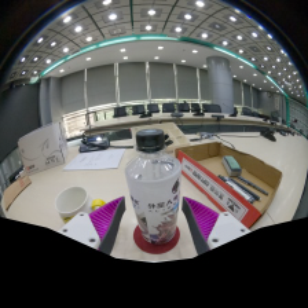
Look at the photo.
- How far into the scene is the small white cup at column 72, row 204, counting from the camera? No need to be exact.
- 0.2 m
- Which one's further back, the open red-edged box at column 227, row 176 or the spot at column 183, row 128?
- the spot at column 183, row 128
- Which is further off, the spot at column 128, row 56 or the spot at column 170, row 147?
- the spot at column 128, row 56
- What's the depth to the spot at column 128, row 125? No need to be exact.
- 1.7 m
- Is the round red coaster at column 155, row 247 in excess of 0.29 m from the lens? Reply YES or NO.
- NO
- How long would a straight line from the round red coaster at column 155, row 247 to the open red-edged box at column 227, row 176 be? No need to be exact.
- 0.3 m
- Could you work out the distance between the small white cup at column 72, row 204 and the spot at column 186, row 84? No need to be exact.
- 6.3 m
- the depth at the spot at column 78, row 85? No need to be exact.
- 3.7 m
